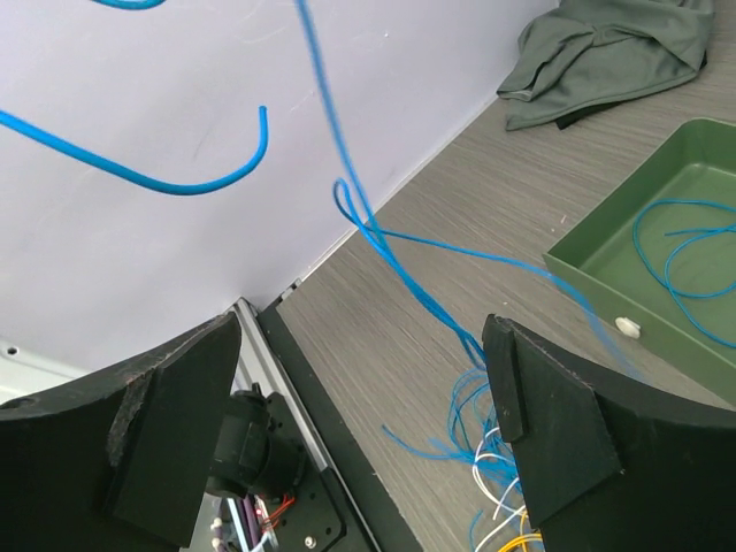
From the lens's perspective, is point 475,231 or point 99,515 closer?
point 99,515

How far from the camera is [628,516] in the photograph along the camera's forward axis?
0.07 m

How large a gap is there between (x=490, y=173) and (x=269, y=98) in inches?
12.14

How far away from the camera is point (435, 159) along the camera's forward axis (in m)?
0.67

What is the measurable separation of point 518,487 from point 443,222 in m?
0.33

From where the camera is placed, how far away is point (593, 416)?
8.1 centimetres

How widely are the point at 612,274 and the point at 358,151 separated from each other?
0.41 meters

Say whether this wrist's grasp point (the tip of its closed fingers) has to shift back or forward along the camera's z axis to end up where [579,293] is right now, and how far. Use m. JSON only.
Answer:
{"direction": "forward", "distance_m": 0.264}

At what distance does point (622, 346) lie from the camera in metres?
0.39

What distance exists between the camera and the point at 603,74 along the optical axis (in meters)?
0.55

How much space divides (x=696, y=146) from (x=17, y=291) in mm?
792

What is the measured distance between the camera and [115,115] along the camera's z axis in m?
0.52

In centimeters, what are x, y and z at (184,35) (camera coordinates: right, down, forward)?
(-21.3, -27.7, 51.3)

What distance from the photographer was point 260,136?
24.03 inches

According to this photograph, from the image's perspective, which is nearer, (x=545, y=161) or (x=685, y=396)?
(x=685, y=396)

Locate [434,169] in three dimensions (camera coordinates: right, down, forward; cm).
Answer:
(9.4, -15.5, 66.1)

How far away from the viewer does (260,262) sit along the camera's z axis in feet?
2.33

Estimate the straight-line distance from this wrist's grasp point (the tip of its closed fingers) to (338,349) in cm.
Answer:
42.3

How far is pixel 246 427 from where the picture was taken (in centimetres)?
40.2

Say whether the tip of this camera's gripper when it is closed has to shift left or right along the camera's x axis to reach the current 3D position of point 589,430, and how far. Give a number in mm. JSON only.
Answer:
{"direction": "right", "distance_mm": 43}

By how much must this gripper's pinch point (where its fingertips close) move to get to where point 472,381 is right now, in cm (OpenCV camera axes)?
(10.5, 8.7, 29.9)

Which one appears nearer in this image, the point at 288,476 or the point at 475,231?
the point at 288,476

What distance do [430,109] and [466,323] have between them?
38.7 cm

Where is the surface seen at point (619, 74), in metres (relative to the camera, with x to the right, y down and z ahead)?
(0.303, -0.245, 0.541)

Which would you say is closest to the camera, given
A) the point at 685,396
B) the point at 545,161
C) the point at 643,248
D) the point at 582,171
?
the point at 685,396

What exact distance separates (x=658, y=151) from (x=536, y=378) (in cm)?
41.0

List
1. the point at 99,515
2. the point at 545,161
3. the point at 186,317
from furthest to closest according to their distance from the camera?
the point at 186,317 > the point at 545,161 > the point at 99,515
